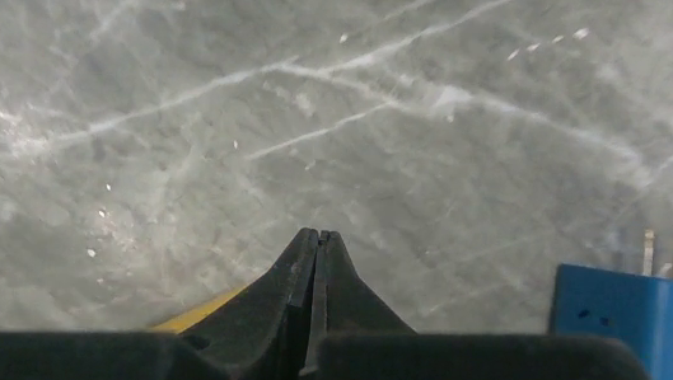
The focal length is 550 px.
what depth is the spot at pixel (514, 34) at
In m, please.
0.216

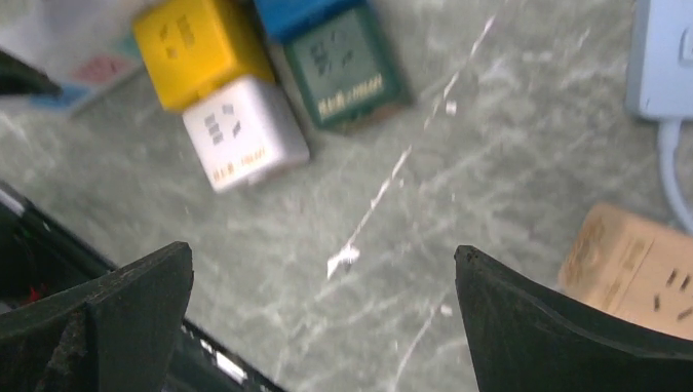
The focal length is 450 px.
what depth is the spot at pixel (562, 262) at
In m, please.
0.300

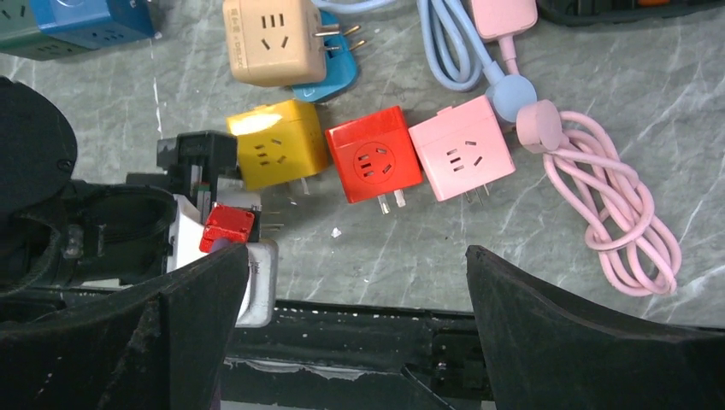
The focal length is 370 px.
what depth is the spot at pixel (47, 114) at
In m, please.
0.138

